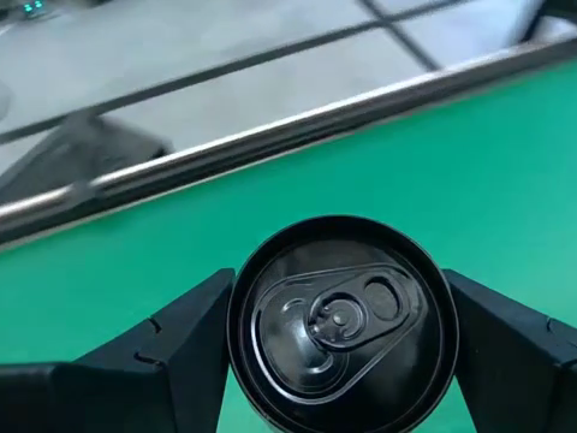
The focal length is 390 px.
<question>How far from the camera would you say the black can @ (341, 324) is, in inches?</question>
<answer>Around 3.6 in.</answer>
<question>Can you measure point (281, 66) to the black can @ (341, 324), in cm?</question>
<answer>Around 185.7 cm.</answer>
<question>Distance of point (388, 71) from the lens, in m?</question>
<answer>Around 1.746 m.</answer>
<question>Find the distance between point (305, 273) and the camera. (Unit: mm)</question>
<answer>Around 99 mm.</answer>
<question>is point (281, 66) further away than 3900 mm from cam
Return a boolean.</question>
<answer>False</answer>
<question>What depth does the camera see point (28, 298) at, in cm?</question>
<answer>Around 33.8 cm.</answer>
